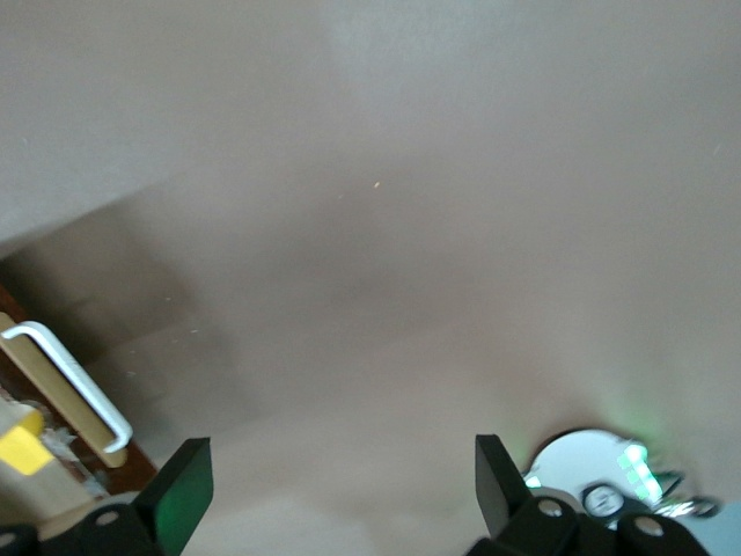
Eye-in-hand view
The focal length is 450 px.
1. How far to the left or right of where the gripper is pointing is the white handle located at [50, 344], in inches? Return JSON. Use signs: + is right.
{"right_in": -12.1}
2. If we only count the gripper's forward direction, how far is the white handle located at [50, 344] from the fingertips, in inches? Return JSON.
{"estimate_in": 11.0}
